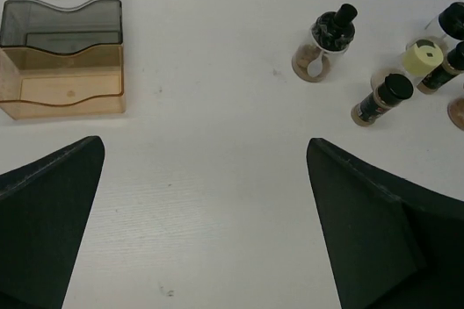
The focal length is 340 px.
forward reach from the fingertips to the small black-capped jar @ column 395, row 89 (cm) ... 22.6
the small black-capped jar @ column 395, row 89 horizontal side vs hand ... right
